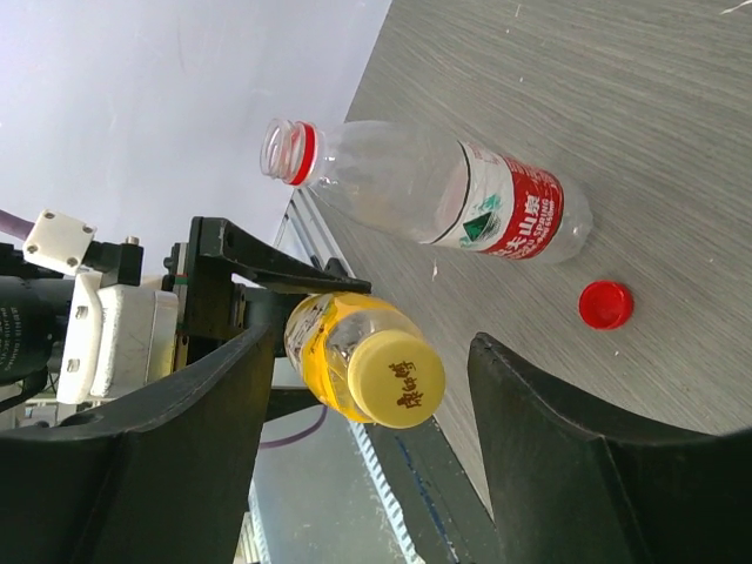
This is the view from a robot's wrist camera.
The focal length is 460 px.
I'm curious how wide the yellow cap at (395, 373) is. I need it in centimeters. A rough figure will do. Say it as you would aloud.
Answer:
three centimetres
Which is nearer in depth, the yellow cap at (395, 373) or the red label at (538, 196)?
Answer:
the yellow cap
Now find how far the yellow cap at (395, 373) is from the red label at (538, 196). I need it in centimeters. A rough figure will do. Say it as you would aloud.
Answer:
eighteen centimetres
